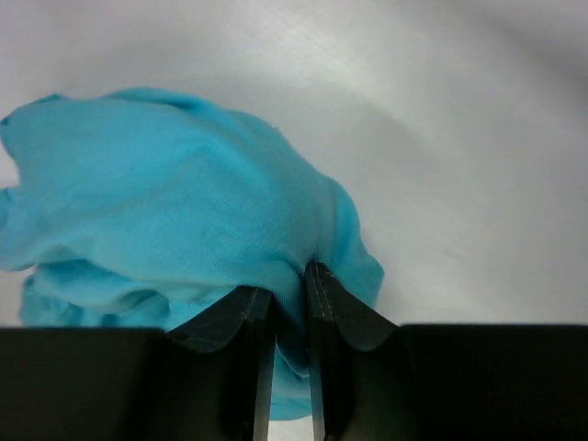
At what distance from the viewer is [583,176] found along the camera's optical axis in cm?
21.9

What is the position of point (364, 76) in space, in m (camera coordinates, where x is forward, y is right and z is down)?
(0.229, 0.047, -0.091)

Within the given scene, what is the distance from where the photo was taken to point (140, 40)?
0.246 metres

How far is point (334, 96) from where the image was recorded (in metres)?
0.233

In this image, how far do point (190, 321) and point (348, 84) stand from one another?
19.4cm

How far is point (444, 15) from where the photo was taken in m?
0.218

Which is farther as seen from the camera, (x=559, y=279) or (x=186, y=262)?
(x=559, y=279)

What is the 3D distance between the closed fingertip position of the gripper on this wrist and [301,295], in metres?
0.021

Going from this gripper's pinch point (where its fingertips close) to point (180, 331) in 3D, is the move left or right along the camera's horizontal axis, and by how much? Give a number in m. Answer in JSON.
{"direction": "left", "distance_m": 0.023}

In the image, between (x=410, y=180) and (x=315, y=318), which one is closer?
(x=315, y=318)

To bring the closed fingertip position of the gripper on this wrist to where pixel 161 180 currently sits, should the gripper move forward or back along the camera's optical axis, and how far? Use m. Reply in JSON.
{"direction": "forward", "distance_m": 0.020}

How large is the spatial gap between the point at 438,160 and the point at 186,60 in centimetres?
18.0

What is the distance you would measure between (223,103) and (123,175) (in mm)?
91

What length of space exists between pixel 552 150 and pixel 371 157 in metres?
0.109

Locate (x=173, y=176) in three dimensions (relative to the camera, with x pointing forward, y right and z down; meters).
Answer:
(0.165, -0.054, -0.019)

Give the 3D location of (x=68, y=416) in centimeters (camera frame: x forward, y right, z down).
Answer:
(2.9, -1.8, 1.6)

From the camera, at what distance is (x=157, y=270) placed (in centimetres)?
14.8

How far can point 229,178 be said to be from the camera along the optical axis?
0.154 meters

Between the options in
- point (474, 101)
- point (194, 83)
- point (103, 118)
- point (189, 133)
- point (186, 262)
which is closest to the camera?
point (186, 262)

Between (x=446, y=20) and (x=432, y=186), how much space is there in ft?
0.332

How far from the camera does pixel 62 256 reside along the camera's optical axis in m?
0.194

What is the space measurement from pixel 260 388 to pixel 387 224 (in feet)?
0.584

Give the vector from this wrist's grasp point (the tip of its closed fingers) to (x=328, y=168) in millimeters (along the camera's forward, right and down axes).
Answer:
(91, 25, -54)

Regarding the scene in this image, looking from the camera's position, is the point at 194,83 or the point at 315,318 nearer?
the point at 315,318

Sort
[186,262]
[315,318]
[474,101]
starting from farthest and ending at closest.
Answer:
[474,101] → [186,262] → [315,318]

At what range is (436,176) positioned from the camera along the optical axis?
23.2 cm

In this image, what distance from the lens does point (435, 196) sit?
23.3 cm
